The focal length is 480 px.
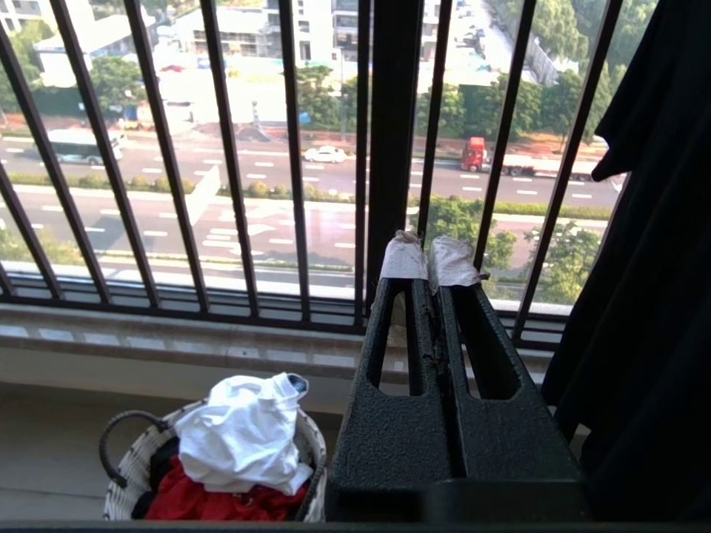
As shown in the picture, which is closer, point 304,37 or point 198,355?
point 304,37

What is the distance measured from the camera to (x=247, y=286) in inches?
44.40

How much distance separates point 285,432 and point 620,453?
537 millimetres

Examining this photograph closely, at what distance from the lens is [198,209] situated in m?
1.057

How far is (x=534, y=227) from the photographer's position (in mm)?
981

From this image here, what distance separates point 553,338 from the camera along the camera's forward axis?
43.81 inches

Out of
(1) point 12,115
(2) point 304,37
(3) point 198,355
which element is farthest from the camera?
(3) point 198,355

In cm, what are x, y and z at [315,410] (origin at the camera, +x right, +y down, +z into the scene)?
(-10.1, 36.9, 126.6)

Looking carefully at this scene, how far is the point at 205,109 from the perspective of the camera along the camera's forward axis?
35.74 inches

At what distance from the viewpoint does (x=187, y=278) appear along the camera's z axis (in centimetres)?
120.6

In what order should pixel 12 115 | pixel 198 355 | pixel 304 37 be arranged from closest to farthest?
pixel 304 37, pixel 12 115, pixel 198 355

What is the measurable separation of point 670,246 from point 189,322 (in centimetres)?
108.4

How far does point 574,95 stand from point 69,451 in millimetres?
1417

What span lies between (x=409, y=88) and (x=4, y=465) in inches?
52.09

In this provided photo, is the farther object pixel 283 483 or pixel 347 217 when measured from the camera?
pixel 347 217

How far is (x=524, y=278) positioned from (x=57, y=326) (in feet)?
3.723

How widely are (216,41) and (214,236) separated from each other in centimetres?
42.5

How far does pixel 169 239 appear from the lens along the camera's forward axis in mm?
1128

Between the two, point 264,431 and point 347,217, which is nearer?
point 264,431

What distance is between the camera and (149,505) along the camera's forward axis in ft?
2.926

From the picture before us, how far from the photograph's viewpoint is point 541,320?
3.753 feet

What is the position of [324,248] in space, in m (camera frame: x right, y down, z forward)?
(-0.068, -0.045, 1.104)

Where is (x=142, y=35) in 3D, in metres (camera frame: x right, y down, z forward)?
(-0.355, -0.389, 0.830)
